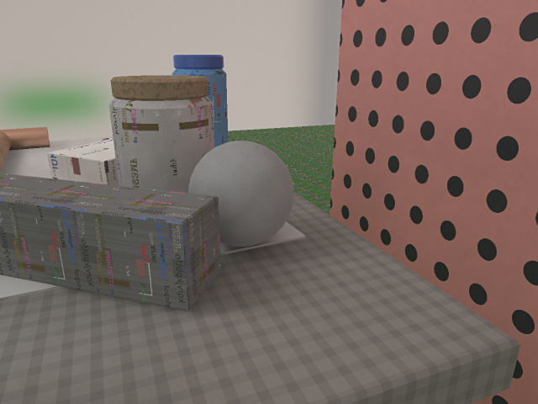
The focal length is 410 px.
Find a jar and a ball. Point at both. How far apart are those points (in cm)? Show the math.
Jar: pixel (160, 130), depth ≈ 29.7 cm
Ball: pixel (245, 190), depth ≈ 22.8 cm
Offset across the image ≈ 8.1 cm
Depth offset = 29.7 − 22.8 = 6.9 cm
Total distance = √(offset across the image² + depth offset²) = √(8.1² + 6.9²) = 10.6 cm
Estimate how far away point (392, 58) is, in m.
0.57
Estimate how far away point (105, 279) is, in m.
0.20
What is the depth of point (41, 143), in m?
0.54
